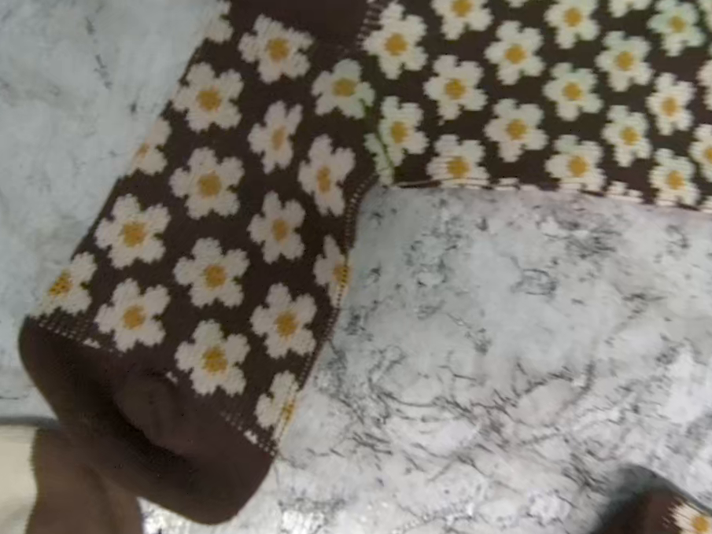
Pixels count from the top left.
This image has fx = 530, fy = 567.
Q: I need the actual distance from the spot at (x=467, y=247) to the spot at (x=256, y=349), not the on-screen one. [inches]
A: 3.0 inches
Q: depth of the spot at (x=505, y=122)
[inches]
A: 6.9 inches
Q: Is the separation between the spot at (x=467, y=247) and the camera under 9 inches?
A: Yep
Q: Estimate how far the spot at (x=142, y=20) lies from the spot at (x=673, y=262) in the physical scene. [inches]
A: 7.7 inches
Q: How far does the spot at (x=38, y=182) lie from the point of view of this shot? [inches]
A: 6.4 inches
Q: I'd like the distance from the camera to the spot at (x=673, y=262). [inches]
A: 7.3 inches
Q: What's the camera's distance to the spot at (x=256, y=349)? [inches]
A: 6.4 inches
